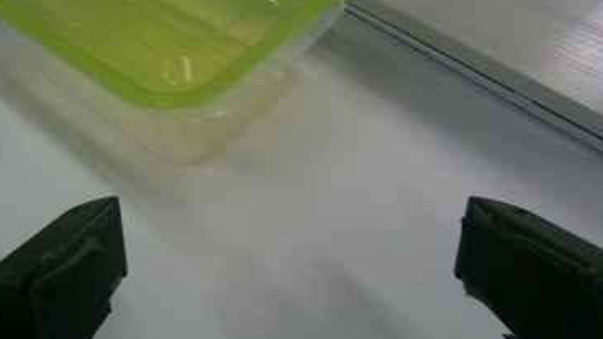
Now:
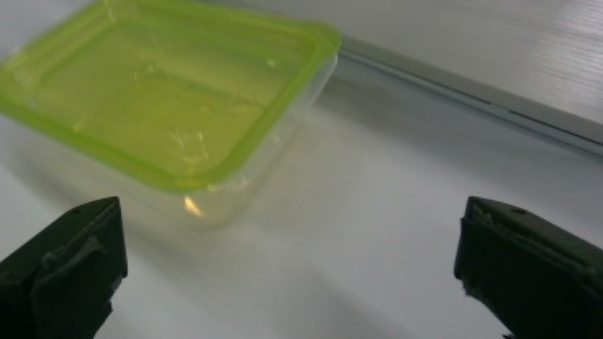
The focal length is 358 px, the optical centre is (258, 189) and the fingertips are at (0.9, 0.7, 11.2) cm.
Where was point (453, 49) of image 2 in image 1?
[482, 29]
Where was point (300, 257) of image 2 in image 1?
[283, 211]
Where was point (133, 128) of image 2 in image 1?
[118, 47]
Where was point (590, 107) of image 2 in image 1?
out of view
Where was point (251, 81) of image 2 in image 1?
[244, 17]
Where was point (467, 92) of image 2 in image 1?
[491, 76]
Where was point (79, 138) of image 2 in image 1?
[64, 45]
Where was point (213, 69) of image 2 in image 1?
out of view
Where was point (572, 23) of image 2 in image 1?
out of view
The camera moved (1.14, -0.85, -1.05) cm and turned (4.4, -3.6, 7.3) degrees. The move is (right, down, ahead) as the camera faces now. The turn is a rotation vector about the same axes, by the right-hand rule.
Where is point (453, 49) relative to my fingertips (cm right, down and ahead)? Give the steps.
Match in image 1: (482, 29)
Lens distortion: small
Corrected for the turn = (482, 29) rotated by (-4.4, 3.6, -7.3) degrees = (485, 27)
Disparity in x = 485 - 453 = 32 px
Pixels from centre = 485 - 258 = 227 px
Depth = (focal length * move right - pixels from centre * move ahead) / disparity = (358 * 1.14 - 227 * (-1.05)) / 32 = (408.12 - (-238.35)) / 32 = 646.47 / 32 = 20.2 cm
Right of the camera = (x - centre x) * depth / focal length = (453 - 258) * 20.2 / 358 = 11.0 cm
Down from the camera = (y - centre y) * depth / focal length = (49 - 189) * 20.2 / 358 = -7.9 cm
Offset = (right, down, depth) - fingertips = (11.0, -7.9, 20.2) - (0.9, 0.7, 11.2) = (10.1, -8.6, 9.0) cm
Between the fingers? no
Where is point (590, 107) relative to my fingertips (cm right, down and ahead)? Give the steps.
Match in image 1: out of view, so can't triangulate
Estimated depth ~ 16.4 cm
Right of the camera ~ 15.4 cm
Down from the camera ~ -3.8 cm
Offset = (right, down, depth) - fingertips = (15.4, -3.8, 16.4) - (0.9, 0.7, 11.2) = (14.5, -4.5, 5.2) cm
Between the fingers? no
